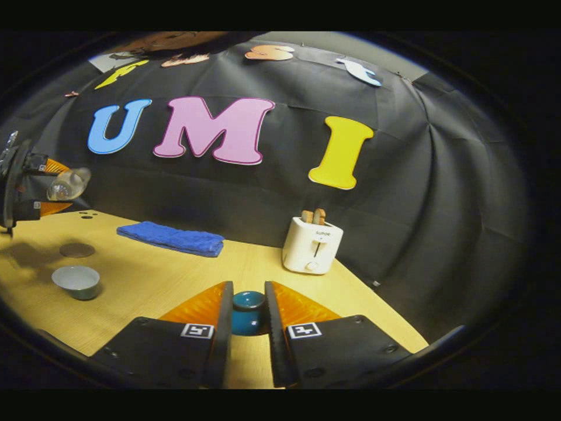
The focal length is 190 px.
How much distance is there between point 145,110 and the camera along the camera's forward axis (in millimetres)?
507

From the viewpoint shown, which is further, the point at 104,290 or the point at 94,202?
the point at 94,202

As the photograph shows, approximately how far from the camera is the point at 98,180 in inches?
19.68

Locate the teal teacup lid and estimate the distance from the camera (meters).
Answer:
(248, 304), 0.112 meters

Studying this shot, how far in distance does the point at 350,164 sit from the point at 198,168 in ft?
1.662

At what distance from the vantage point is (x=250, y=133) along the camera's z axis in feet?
1.846

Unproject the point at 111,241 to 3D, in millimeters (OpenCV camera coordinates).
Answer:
(-462, 96, 351)

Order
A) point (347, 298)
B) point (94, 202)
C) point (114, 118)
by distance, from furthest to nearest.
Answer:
point (94, 202), point (114, 118), point (347, 298)

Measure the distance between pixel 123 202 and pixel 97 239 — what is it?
30.3 centimetres

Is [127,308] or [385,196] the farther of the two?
[385,196]

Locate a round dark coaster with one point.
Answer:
(76, 250)

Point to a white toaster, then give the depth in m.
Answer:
(311, 245), 0.442 m

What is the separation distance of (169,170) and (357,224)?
69.0cm

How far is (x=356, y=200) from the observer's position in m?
0.599

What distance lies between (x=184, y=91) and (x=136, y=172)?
42.4 cm

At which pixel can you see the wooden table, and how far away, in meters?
(153, 280), 0.264 meters

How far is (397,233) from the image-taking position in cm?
60.6

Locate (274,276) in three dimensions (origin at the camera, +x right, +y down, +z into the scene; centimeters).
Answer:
(-1.0, 18.0, 42.2)

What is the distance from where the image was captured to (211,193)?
0.594m

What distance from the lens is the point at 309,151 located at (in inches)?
22.88

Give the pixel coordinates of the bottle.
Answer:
(68, 183)

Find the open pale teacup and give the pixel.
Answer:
(76, 282)

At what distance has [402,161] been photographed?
566 millimetres
